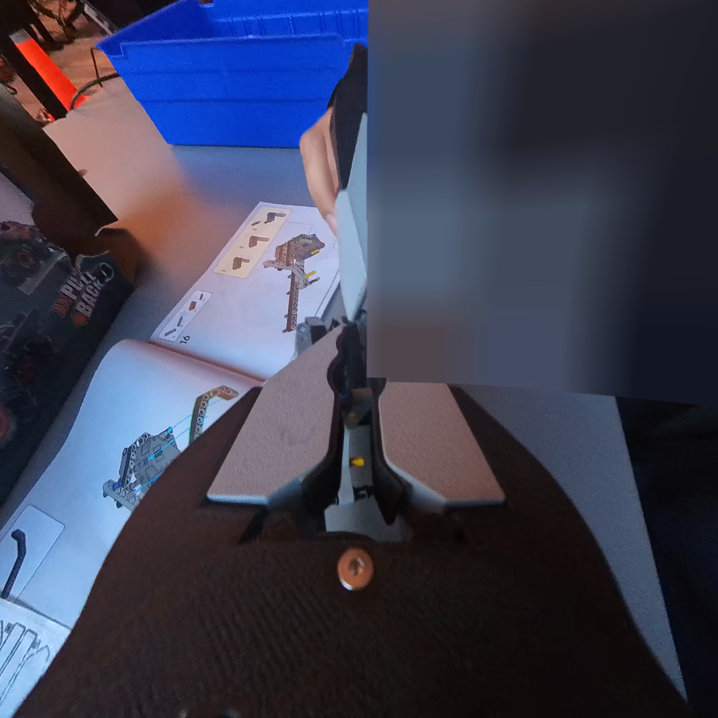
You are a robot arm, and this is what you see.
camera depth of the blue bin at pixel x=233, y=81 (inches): 12.8
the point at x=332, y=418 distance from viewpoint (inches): 3.3
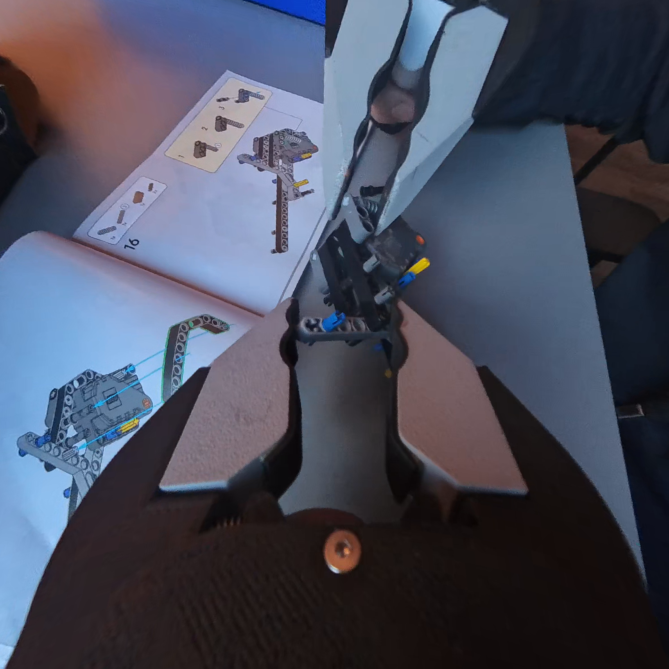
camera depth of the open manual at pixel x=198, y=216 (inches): 7.9
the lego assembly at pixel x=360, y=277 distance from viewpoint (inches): 5.5
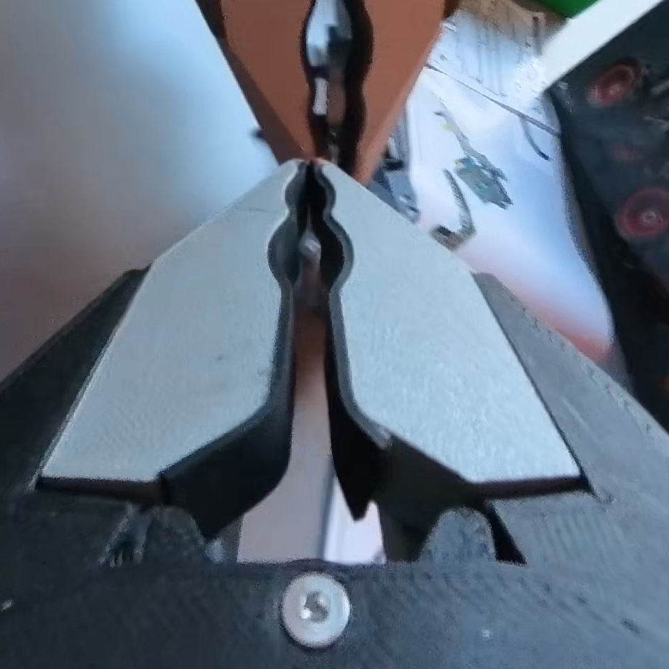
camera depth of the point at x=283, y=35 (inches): 5.4
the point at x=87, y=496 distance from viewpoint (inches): 2.6
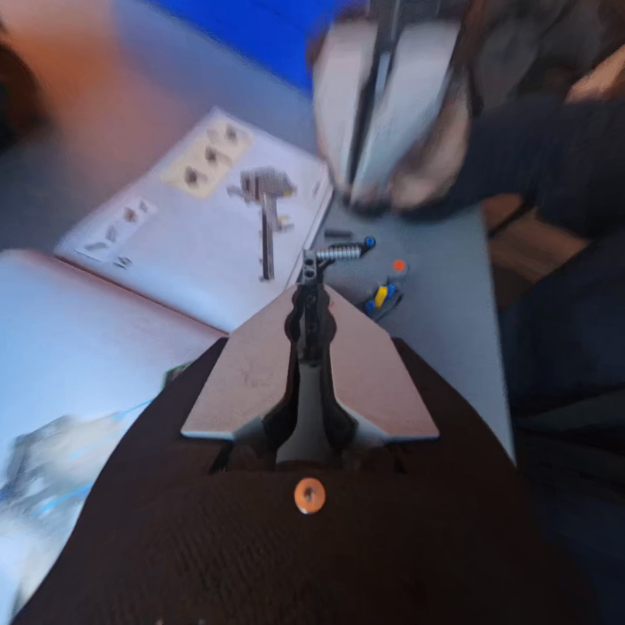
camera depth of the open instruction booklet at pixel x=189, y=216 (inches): 7.2
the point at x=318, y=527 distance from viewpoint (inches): 1.8
